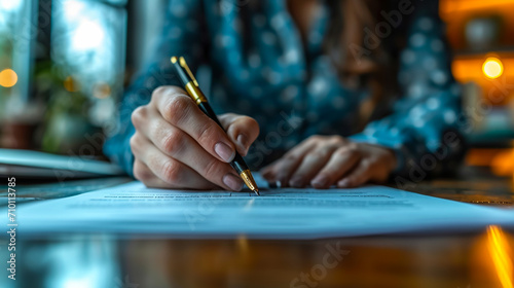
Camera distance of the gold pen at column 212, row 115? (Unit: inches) 15
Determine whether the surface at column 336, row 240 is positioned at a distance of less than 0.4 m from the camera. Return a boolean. true
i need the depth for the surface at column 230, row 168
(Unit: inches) 15
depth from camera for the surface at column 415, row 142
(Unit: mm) 560
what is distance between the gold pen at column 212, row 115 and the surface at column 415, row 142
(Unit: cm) 27
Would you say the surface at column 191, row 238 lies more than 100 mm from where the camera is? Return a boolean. true
